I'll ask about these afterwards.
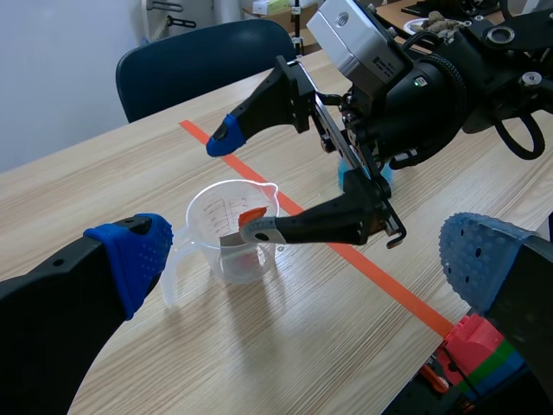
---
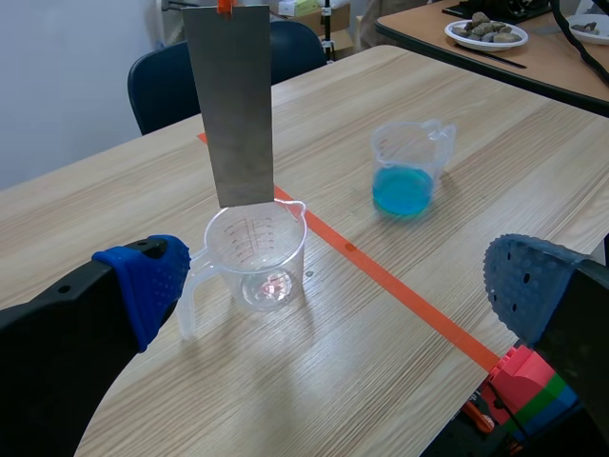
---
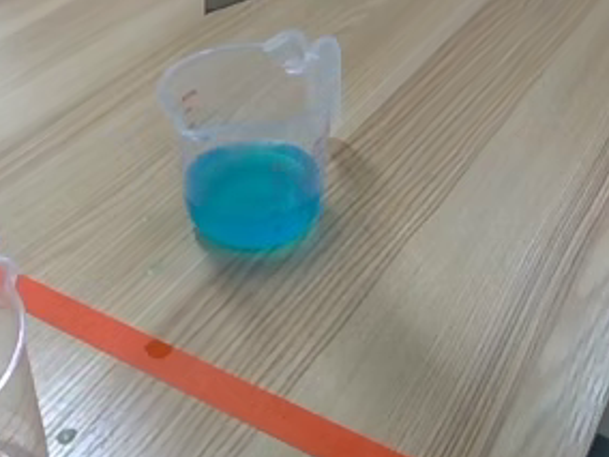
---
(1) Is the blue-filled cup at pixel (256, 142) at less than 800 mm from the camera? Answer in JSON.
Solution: {"result": true}
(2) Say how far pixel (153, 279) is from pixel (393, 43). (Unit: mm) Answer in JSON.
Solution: {"result_mm": 309}
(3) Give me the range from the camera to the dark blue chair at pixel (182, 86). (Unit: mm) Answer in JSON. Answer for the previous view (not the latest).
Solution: {"result_mm": 702}
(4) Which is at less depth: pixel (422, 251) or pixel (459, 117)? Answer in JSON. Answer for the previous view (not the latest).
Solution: {"result": "pixel (422, 251)"}
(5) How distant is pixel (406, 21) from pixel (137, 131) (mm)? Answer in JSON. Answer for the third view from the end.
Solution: {"result_mm": 814}
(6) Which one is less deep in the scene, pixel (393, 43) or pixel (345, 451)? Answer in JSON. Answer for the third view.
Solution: {"result": "pixel (345, 451)"}
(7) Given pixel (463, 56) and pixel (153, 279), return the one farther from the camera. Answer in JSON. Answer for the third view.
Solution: {"result": "pixel (463, 56)"}
